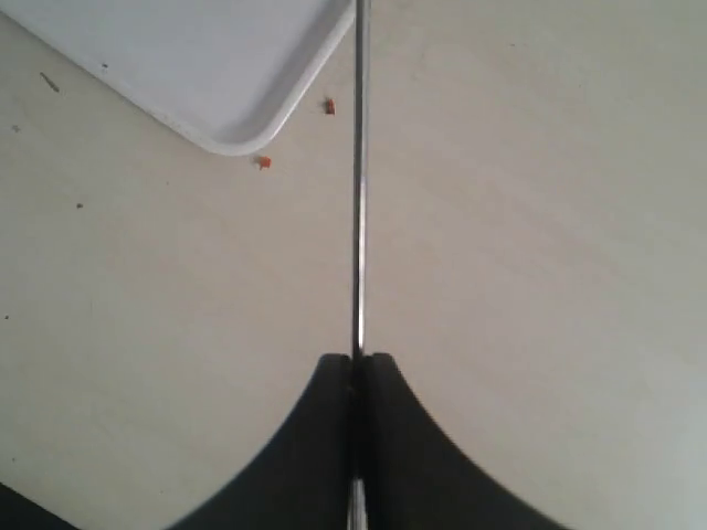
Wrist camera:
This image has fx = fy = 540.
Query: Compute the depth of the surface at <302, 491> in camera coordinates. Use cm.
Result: 6.9
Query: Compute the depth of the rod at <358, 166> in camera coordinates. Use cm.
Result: 30.1
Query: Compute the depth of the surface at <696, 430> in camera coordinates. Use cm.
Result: 30.4
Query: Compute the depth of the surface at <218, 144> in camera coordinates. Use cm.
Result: 29.8
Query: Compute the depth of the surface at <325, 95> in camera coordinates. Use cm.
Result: 30.1
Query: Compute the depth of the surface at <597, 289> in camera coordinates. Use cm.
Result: 30.1
